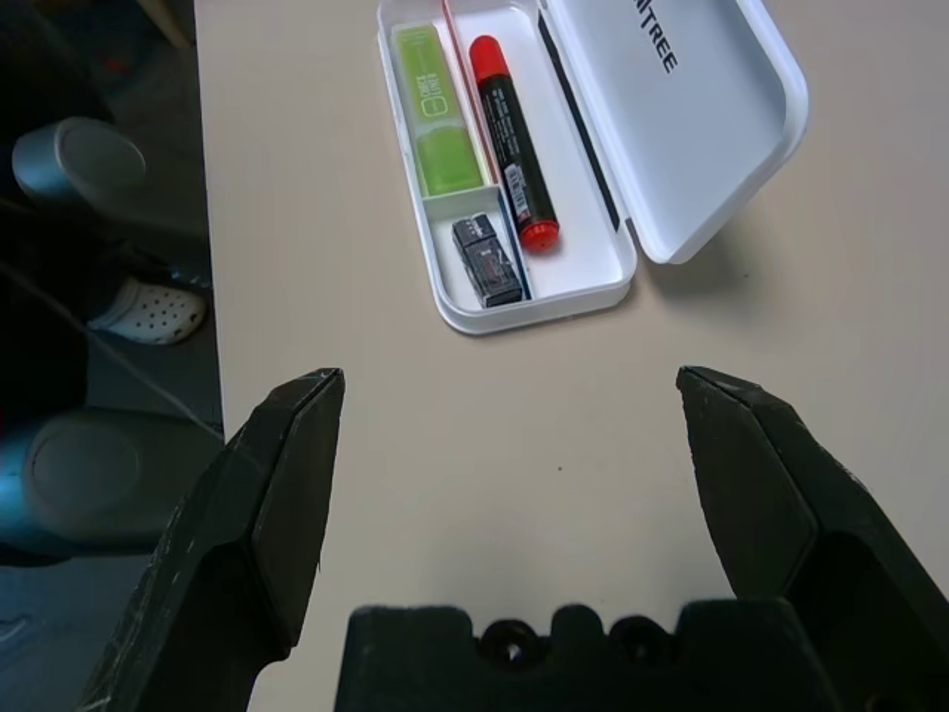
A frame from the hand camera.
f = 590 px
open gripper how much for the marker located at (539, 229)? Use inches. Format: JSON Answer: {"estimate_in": 0.7}
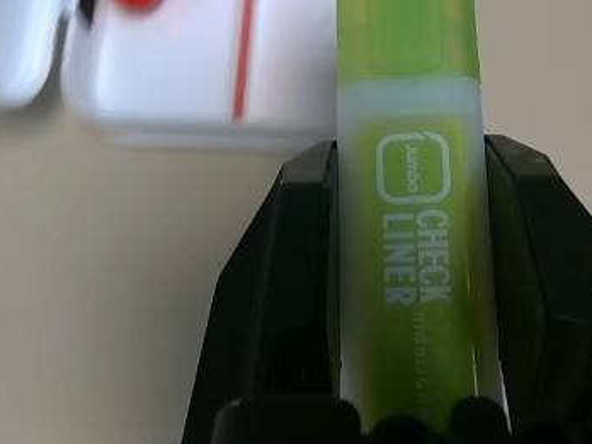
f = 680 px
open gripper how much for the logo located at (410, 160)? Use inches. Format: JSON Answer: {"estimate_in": 0.4}
